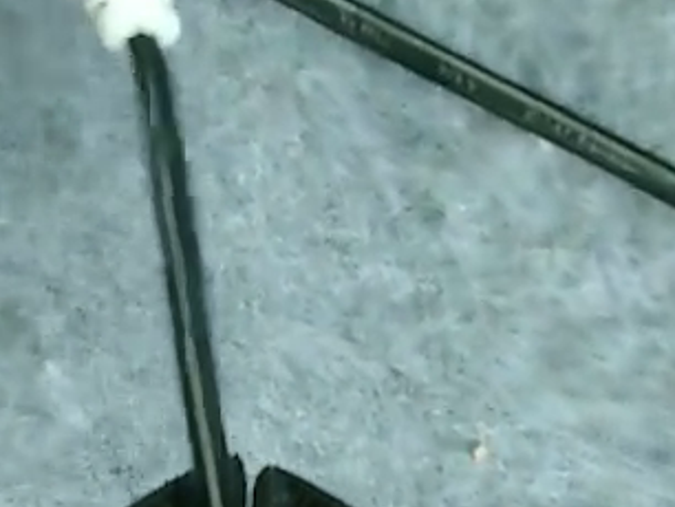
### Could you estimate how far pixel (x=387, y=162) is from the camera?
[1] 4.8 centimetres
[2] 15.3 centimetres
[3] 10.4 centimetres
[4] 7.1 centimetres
2

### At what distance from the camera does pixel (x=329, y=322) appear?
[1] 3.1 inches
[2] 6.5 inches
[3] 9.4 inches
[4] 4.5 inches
2

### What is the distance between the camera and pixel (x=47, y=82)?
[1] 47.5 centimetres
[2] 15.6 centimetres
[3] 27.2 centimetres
2

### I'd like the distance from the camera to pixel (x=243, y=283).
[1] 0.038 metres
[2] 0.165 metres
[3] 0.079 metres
2

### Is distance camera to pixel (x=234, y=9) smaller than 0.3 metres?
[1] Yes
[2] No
1

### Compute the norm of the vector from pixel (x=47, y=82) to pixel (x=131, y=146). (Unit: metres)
0.016 metres

